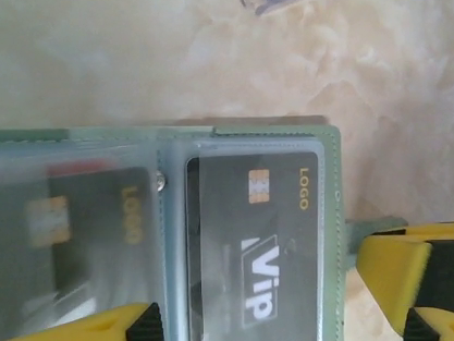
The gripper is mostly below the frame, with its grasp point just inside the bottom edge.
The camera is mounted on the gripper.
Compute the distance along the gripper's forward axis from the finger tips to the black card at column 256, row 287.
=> 0.047 m
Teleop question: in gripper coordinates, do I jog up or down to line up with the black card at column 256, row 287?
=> down
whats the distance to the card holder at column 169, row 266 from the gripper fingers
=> 0.046 m
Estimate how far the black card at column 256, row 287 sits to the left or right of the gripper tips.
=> left by 0.009 m
